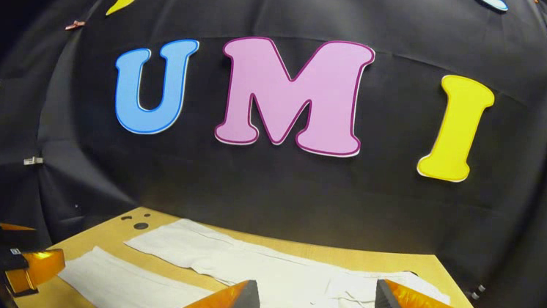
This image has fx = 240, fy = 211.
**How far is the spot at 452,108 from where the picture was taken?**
45.3 cm

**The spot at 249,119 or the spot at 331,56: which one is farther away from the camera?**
the spot at 249,119

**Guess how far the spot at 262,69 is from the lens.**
53.7 cm

